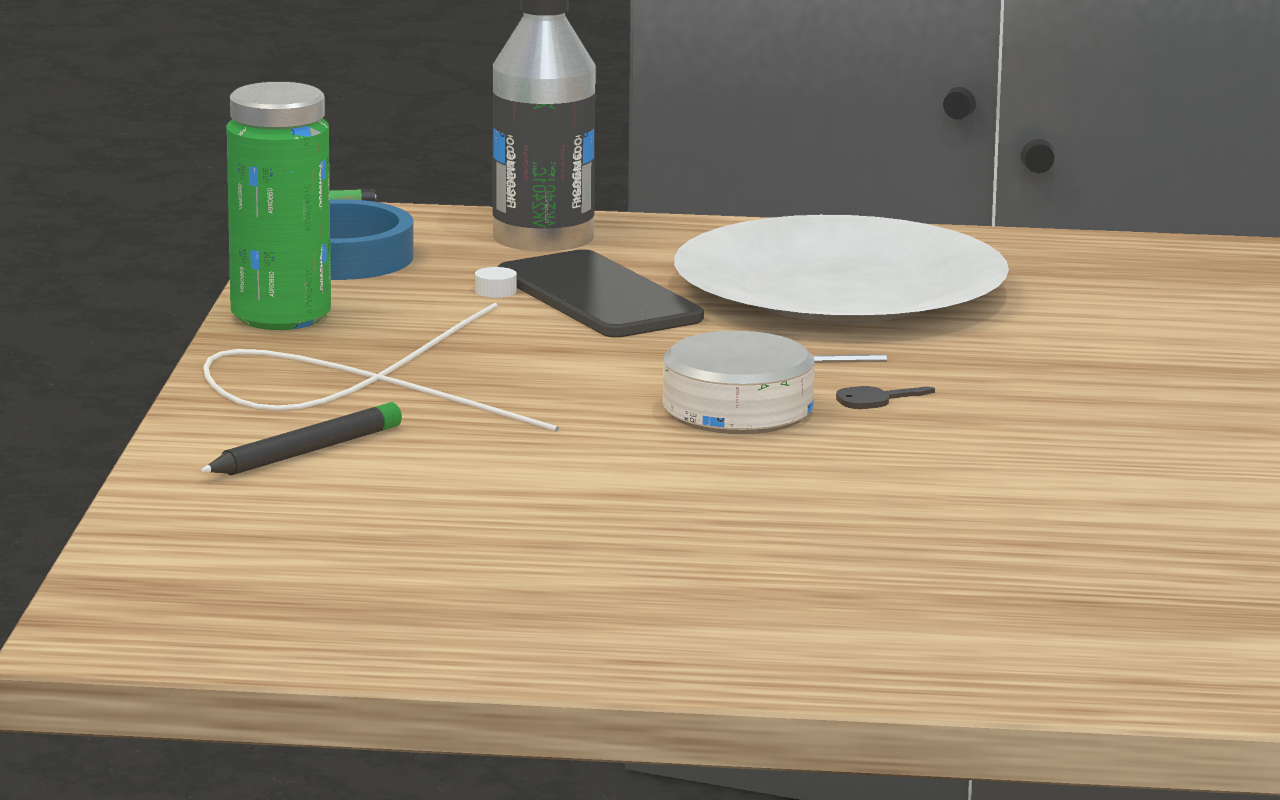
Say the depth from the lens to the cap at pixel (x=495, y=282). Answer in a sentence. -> Along the camera's viewing axis, the cap at pixel (x=495, y=282) is 2.57 m out.
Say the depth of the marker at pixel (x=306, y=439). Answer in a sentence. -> Along the camera's viewing axis, the marker at pixel (x=306, y=439) is 2.30 m out.
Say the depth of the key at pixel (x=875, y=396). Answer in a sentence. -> Along the camera's viewing axis, the key at pixel (x=875, y=396) is 2.40 m out.
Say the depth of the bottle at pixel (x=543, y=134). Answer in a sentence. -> Along the camera's viewing axis, the bottle at pixel (x=543, y=134) is 2.64 m out.
